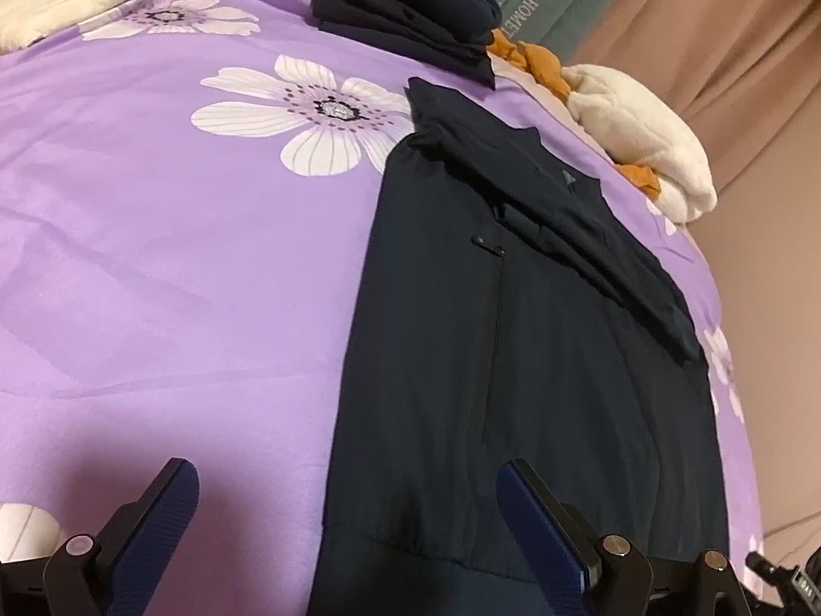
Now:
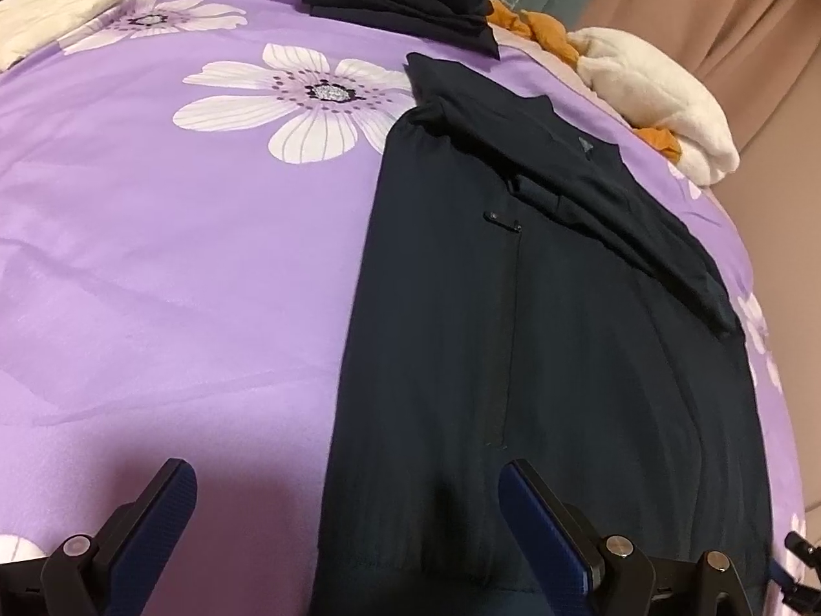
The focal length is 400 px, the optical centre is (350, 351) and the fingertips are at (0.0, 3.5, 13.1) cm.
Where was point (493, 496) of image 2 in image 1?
[483, 489]
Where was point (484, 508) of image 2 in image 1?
[468, 498]
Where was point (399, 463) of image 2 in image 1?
[394, 453]
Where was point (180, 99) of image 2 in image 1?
[197, 100]
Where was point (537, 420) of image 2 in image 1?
[513, 425]
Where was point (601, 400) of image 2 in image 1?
[570, 413]
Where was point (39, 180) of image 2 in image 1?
[59, 162]
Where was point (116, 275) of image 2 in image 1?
[137, 262]
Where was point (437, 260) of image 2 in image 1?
[429, 276]
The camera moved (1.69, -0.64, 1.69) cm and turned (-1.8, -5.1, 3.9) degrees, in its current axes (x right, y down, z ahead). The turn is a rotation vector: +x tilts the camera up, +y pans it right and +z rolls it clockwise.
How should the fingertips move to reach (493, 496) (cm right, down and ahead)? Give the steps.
Same point in image 1: (483, 489)
Lens distortion: too large to triangulate
Depth by eye: about 14.6 cm
Right of the camera: about 5.7 cm
Down from the camera: about 5.8 cm
From the fingertips = (right, down, depth) - fingertips = (5.7, 5.8, 14.6) - (0.0, 3.5, 13.1) = (5.7, 2.3, 1.5) cm
Between the fingers? no
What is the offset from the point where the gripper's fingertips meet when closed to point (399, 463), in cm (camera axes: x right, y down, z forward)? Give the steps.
Same point in image 1: (394, 453)
Lens distortion: small
Without the rotation = (394, 453) rotated by (1.8, 5.1, -3.9) degrees = (437, 437)
Disparity in x = 437 - 399 = 38 px
Pixels from centre = 437 - 350 = 87 px
Depth = (focal length * move right - pixels from centre * move ahead) / disparity = (400 * 1.69 - 87 * 1.69) / 38 = (676 - 147.03) / 38 = 528.97 / 38 = 13.9 cm
Right of the camera = (x - centre x) * depth / focal length = (399 - 350) * 13.9 / 400 = 1.7 cm
Down from the camera = (y - centre y) * depth / focal length = (463 - 351) * 13.9 / 400 = 3.9 cm
From the fingertips = (right, down, depth) - fingertips = (1.7, 3.9, 13.9) - (0.0, 3.5, 13.1) = (1.7, 0.4, 0.8) cm
Between the fingers? maybe
